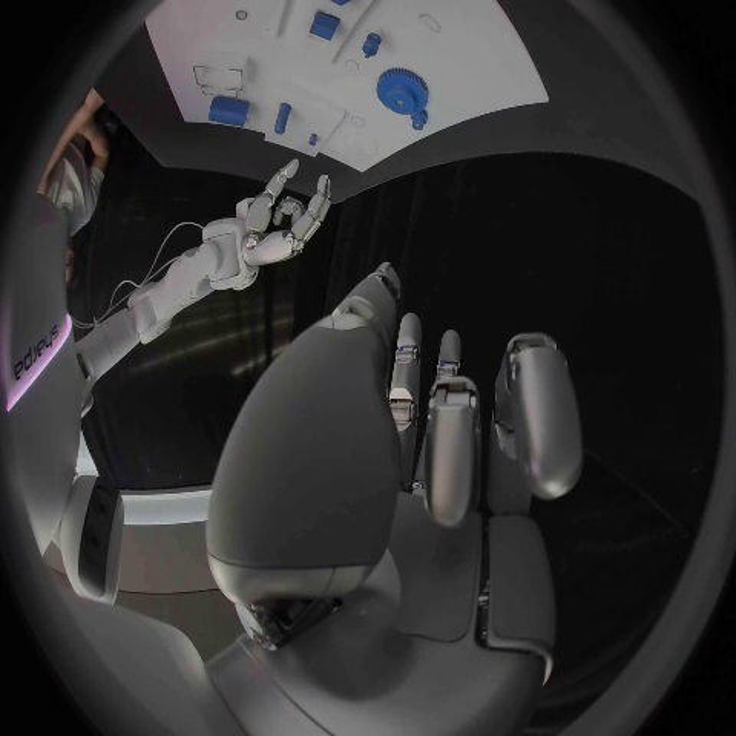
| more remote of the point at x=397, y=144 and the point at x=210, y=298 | The point at x=210, y=298. |
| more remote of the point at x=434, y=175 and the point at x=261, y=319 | The point at x=261, y=319. |
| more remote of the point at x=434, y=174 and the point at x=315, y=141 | The point at x=434, y=174. |
